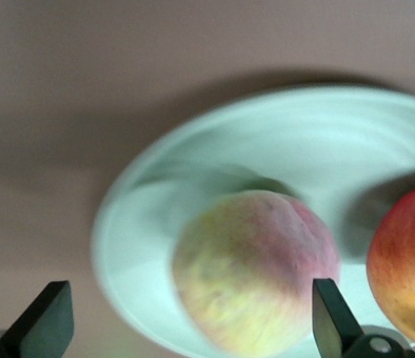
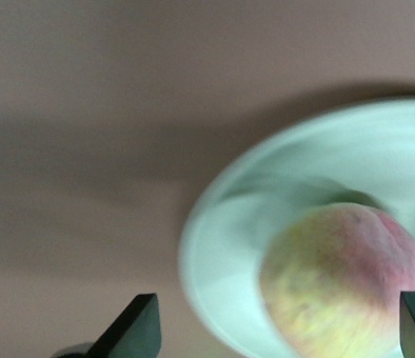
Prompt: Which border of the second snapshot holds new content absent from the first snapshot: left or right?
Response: left

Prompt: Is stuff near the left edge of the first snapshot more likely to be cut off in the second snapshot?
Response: no

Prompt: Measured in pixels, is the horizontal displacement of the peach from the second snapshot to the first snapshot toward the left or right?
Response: left

